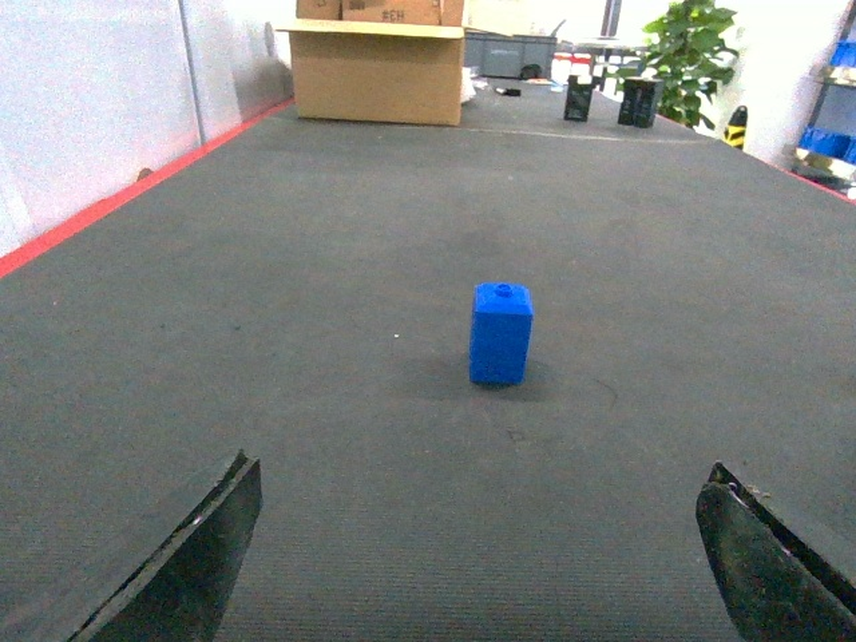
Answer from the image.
how long is the blue crate @ x=503, y=313
Answer in a sentence.

The true length of the blue crate @ x=503, y=313, not its pixel size, is 0.082 meters.

Not the length, the width: how wide is the blue crate @ x=503, y=313? Answer in a sentence.

In reality, the blue crate @ x=503, y=313 is 0.046 meters wide.

Need depth of the blue crate @ x=503, y=313 from the camera. Answer in a sentence.

The estimated depth of the blue crate @ x=503, y=313 from the camera is 0.417 meters.

